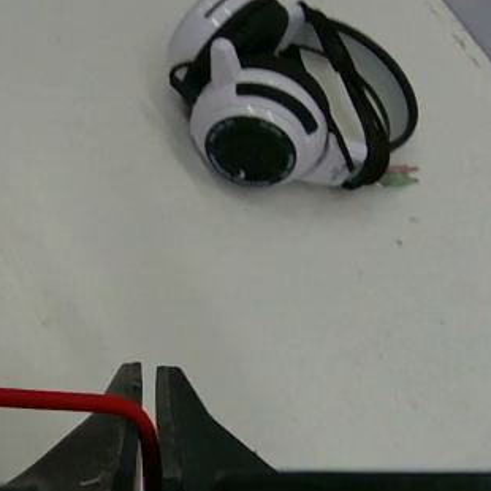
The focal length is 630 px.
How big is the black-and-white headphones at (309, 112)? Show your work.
Actual span: about 17.9 cm
Edge pixels: (170, 43), (388, 152)
Span in the image = sqrt((388 - 170)^2 + (152 - 43)^2) = 244 px
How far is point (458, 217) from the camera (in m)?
0.51
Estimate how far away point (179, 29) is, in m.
0.45
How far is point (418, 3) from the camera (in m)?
0.60
